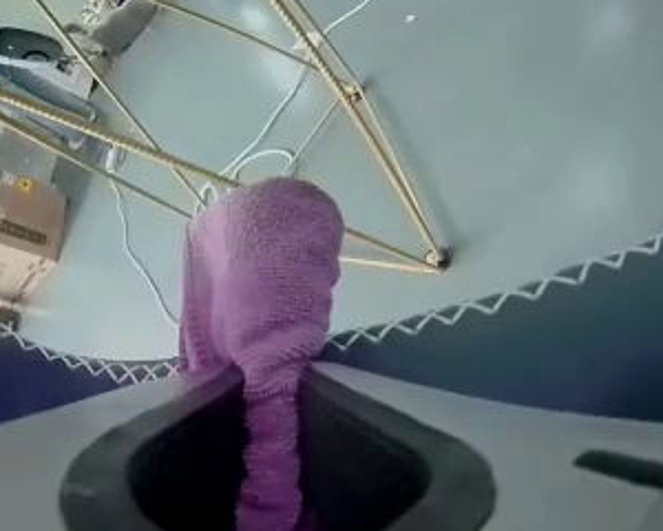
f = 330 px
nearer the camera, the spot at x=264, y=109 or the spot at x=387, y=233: the spot at x=387, y=233
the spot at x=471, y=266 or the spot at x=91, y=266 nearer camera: the spot at x=471, y=266
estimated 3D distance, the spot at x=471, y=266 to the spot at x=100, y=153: 186.2 cm
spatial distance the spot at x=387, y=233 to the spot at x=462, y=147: 19.5 cm
